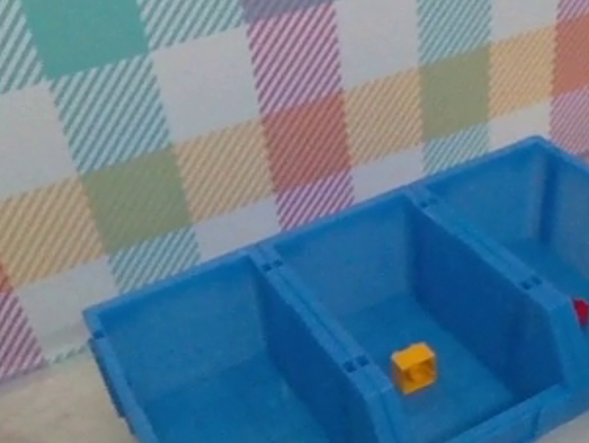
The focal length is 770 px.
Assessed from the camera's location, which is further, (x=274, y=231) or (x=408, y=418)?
(x=274, y=231)

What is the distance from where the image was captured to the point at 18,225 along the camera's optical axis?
676 millimetres

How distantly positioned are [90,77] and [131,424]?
296 millimetres

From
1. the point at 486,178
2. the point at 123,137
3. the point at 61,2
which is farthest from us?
the point at 486,178

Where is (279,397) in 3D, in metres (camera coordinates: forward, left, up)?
(0.648, 0.012, -0.151)

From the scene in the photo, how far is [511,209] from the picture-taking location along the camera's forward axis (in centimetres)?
76.2

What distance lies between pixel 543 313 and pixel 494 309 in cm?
6.2

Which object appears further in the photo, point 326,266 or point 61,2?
point 326,266

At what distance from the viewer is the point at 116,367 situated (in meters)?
0.551

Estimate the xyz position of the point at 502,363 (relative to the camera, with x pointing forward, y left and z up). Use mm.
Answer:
(624, -173, -119)

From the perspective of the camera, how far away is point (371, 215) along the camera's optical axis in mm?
681

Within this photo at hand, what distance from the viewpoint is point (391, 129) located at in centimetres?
80.5

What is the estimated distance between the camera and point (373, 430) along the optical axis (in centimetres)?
50.5

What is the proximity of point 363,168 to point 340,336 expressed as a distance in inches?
11.84

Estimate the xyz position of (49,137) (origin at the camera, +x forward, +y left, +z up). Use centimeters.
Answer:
(65.3, 20.4, 6.9)

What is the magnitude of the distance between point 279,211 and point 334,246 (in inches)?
5.07

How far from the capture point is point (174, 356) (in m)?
0.650

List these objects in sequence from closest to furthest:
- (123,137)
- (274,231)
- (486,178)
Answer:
(123,137)
(486,178)
(274,231)

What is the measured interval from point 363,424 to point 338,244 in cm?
19.9

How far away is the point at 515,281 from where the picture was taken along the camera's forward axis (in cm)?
57.4

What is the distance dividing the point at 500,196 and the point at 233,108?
27.0 cm

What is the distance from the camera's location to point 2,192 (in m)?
0.656

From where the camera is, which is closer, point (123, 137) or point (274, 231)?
point (123, 137)
